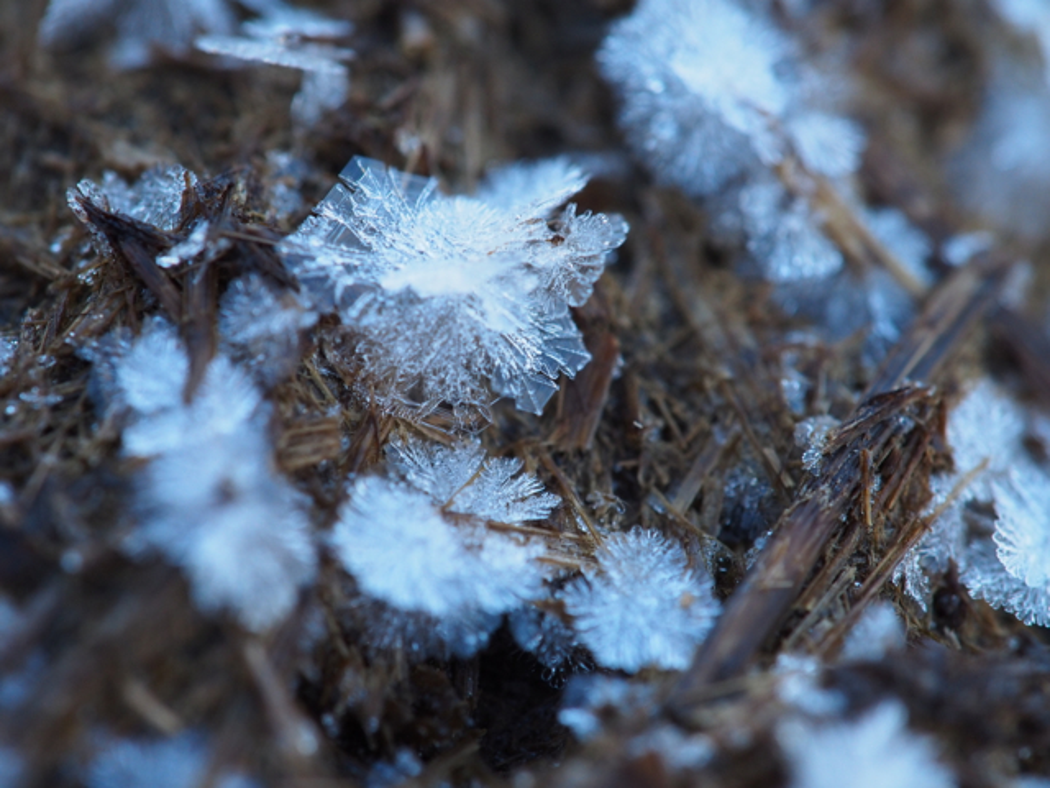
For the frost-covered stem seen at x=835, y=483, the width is 2 mm.
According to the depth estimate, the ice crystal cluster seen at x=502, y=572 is 29 mm from the camera.
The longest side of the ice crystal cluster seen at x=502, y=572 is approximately 11 mm.
